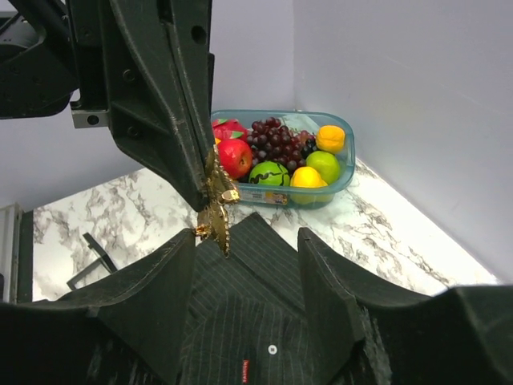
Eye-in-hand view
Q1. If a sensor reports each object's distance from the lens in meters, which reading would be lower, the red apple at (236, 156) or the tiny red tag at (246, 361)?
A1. The tiny red tag

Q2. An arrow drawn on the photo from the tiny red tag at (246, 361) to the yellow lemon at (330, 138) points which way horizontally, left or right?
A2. Right

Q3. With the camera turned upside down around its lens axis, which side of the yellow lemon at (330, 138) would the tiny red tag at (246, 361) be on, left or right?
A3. Right

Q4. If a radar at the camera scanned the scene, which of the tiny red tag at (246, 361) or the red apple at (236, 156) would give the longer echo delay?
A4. The red apple

